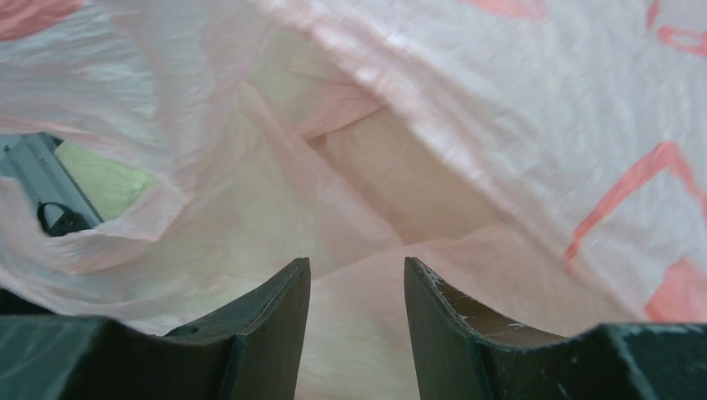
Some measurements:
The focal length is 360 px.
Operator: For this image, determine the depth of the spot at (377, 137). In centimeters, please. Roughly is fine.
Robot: The spot at (377, 137) sits about 29 centimeters away.
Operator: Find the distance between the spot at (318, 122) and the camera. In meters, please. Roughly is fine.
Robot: The spot at (318, 122) sits about 0.31 meters away.
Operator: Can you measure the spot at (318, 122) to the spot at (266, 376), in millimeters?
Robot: Roughly 255 millimeters in a straight line.
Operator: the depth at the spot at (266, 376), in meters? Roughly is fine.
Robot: Roughly 0.08 meters.
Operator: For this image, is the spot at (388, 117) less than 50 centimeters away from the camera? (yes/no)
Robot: yes
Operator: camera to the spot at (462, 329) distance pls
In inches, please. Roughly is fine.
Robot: It's 3 inches away.
